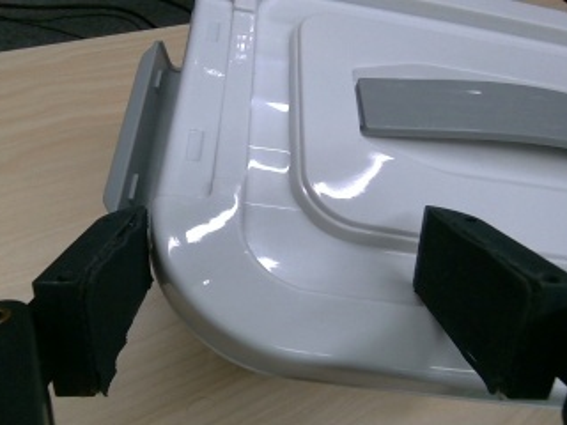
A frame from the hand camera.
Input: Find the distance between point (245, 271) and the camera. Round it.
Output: Estimated at 9 cm.
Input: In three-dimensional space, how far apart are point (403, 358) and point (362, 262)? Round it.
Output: Best guess: 3 cm.
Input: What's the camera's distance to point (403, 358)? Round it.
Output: Somewhere near 9 cm.
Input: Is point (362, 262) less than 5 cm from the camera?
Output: No.
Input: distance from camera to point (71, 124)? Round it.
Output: About 26 cm from the camera.
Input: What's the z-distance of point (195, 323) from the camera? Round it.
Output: Depth: 9 cm.
